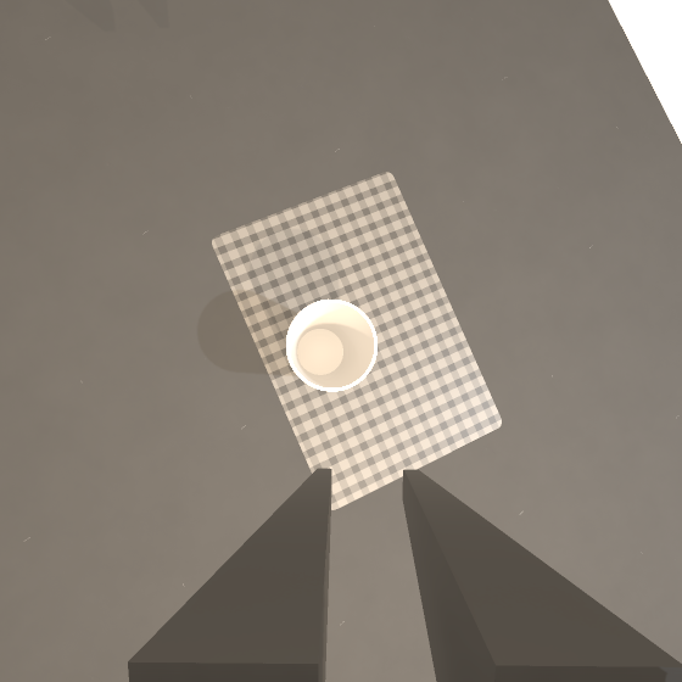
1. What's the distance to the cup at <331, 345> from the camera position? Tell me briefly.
About 530 millimeters.
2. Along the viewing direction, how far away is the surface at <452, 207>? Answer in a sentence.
I'd say 569 millimeters.
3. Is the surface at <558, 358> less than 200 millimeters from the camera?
no
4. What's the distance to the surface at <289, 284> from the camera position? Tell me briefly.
Approximately 533 millimeters.
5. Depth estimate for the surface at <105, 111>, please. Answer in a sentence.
It's 519 millimeters away.
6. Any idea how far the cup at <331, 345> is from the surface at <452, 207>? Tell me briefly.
roughly 225 millimeters
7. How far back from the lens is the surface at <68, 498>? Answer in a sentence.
Its depth is about 483 millimeters.
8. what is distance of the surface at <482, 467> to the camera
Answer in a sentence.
I'd estimate 549 millimeters.
